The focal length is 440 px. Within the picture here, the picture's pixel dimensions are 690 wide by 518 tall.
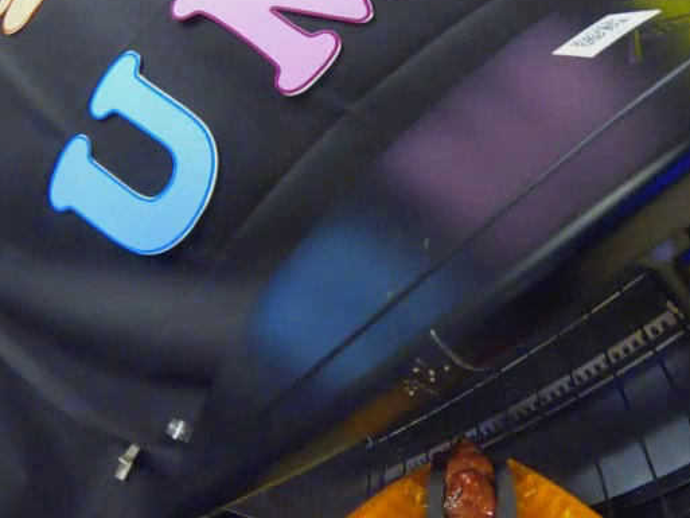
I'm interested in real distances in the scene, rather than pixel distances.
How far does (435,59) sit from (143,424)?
0.964 meters

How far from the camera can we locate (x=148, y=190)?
66.0cm

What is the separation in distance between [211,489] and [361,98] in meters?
0.546

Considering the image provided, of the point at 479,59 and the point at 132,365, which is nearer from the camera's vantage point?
the point at 479,59

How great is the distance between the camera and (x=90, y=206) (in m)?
0.680

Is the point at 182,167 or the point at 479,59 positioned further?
the point at 182,167

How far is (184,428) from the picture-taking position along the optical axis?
0.479m

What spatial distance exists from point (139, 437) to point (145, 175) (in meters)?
0.661

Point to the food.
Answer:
[470, 499]

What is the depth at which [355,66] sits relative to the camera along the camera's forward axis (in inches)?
21.37

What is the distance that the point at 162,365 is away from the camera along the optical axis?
793 mm

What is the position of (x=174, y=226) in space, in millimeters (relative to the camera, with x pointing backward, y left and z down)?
(-683, 283, -62)

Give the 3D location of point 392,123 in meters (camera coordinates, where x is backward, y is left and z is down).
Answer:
(-0.573, -0.055, -0.212)

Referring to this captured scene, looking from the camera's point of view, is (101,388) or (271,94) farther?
(101,388)

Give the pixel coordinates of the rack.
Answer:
[587, 378]

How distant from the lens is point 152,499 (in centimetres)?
77.6

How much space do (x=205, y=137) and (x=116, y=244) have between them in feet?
0.898

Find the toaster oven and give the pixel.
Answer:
[533, 190]

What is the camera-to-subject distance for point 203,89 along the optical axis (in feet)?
1.897

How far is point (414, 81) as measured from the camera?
0.541 metres
